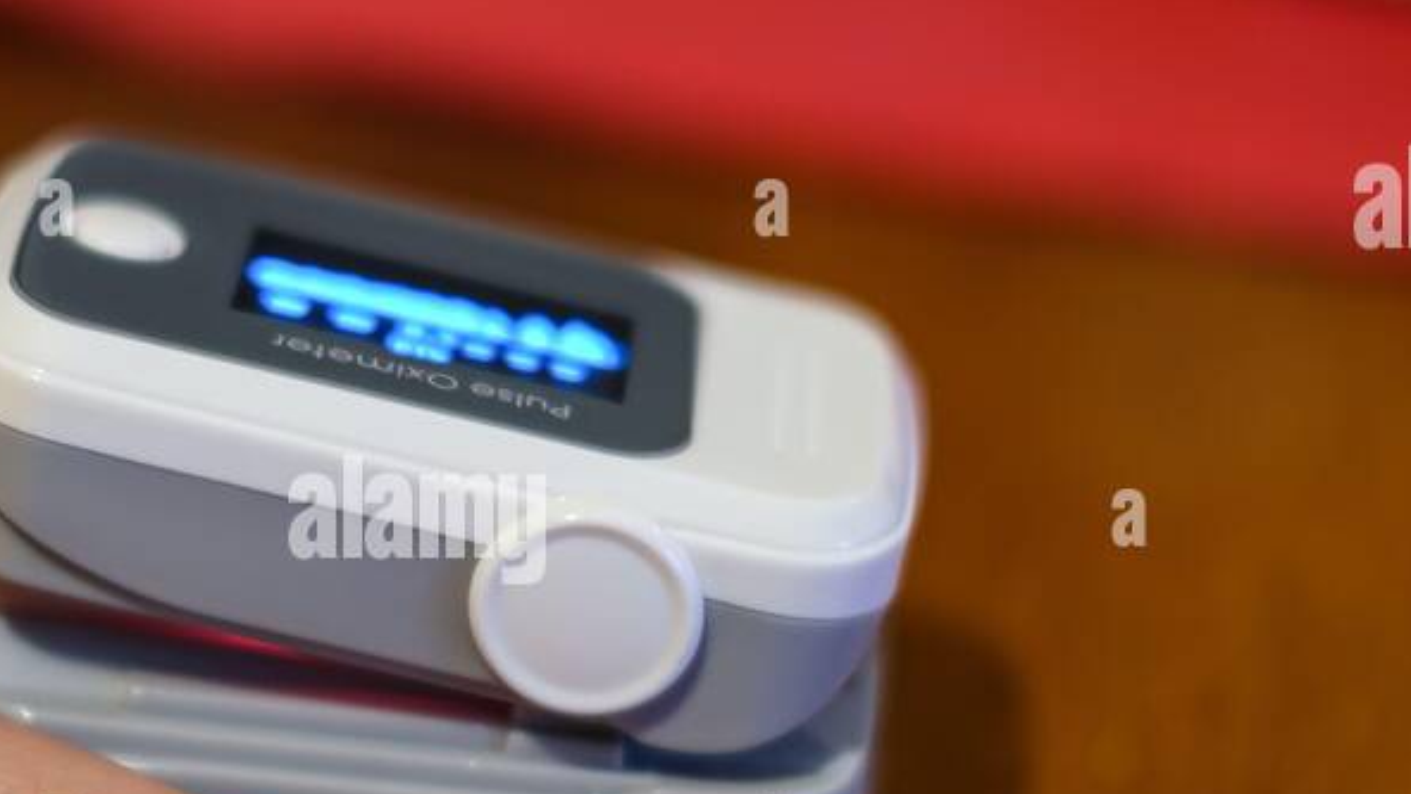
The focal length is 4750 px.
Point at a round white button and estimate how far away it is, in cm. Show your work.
Pixel: (589, 613)
Opposite edges: (470, 609), (704, 616)
Size in the image = √((704 − 470)² + (616 − 609)²) = 234 px
Actual size ≈ 1.3 cm
Distance = focal length × actual size ÷ size in the image = 4750 × 1.3 ÷ 234 = 26.4 cm
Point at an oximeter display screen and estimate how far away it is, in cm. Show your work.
Pixel: (434, 315)
Opposite edges: (244, 268), (630, 366)
Size in the image = √((630 − 244)² + (366 − 268)²) = 398 px
Actual size ≈ 2.3 cm
Distance = focal length × actual size ÷ size in the image = 4750 × 2.3 ÷ 398 = 27.4 cm
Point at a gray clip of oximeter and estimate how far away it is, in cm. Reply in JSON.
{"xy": [427, 444], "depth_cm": 26.7}
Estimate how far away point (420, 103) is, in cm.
37.2
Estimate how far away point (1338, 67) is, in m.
0.372
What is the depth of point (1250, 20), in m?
0.378
